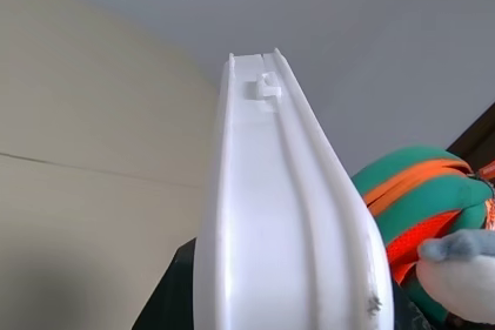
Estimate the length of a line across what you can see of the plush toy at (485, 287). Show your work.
Actual size ≈ 6.7 cm
Opposite edges: (485, 230), (485, 323)
Apparent size = 323 - 230 = 93 px
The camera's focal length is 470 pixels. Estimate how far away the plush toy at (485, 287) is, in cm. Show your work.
Distance = focal length · actual size / apparent size = 470 · 6.7 / 93 = 33.9 cm
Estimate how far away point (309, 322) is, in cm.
7.7
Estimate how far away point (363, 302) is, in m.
0.076
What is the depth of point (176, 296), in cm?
9.1
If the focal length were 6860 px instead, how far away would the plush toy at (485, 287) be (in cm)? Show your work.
Distance = focal length · actual size / apparent size = 6860 · 6.7 / 93 = 494.2 cm
